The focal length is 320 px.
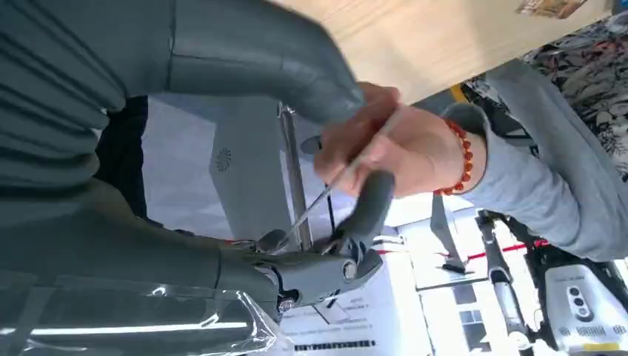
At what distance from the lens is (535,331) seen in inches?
60.80

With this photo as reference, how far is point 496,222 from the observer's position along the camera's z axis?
1796mm

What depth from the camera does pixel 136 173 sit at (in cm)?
94.7
